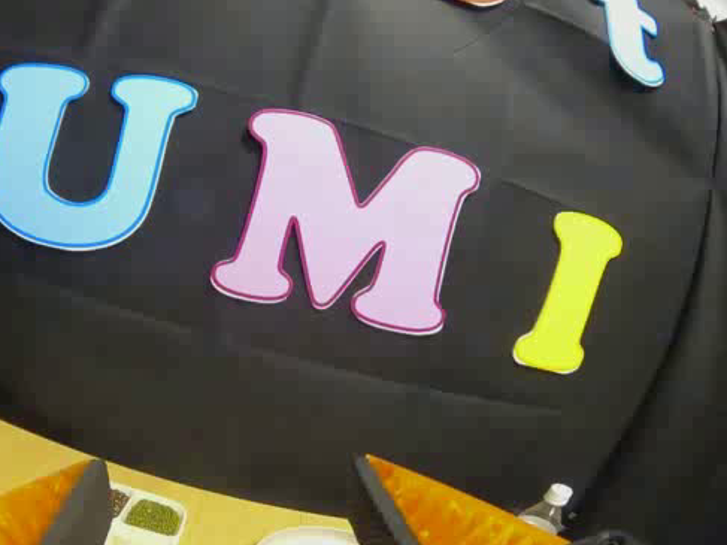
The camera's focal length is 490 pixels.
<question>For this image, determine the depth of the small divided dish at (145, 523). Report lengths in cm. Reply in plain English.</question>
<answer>Relative to the camera, the small divided dish at (145, 523) sits at a depth of 46.5 cm.</answer>
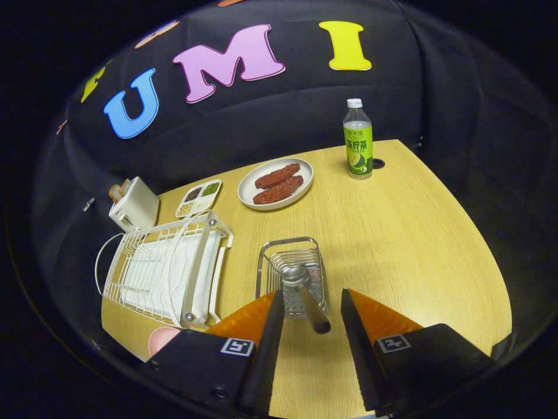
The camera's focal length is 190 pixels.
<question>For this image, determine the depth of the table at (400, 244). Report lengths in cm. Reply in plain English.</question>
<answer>Relative to the camera, the table at (400, 244) sits at a depth of 26.2 cm.</answer>
